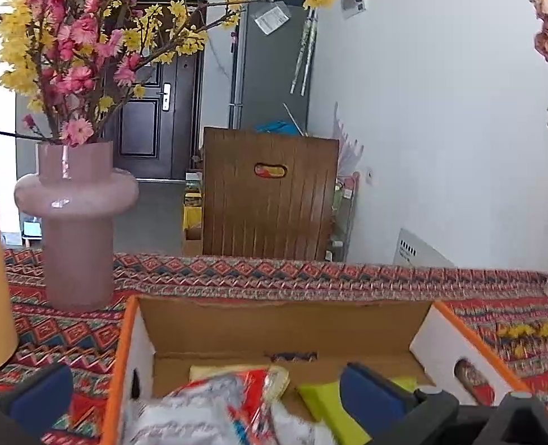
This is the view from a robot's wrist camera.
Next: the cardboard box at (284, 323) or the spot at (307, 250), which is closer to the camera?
the cardboard box at (284, 323)

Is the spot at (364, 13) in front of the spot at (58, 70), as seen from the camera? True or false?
false

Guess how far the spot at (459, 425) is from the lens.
about 8.3 cm

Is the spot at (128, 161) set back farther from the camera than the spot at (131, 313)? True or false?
true

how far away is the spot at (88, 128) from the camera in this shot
about 37.7 cm

